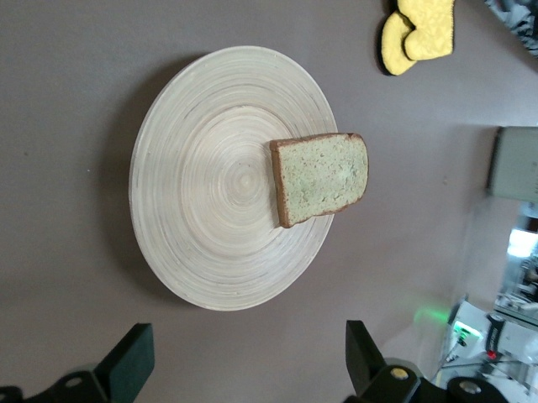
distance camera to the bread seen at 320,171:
43.3 centimetres
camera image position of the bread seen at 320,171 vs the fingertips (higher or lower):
Higher
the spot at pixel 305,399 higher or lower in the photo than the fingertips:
Lower
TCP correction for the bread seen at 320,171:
Right: 7.5 centimetres, then up: 8.3 centimetres
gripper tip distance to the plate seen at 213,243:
22.3 centimetres
